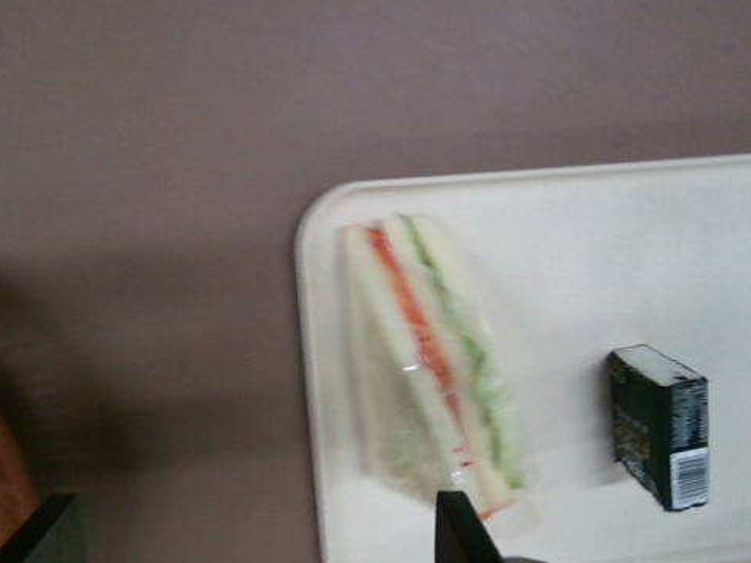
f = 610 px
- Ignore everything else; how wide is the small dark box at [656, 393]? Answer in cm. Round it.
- It measures about 5cm.
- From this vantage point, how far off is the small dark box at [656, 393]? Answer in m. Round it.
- Maybe 0.30m.
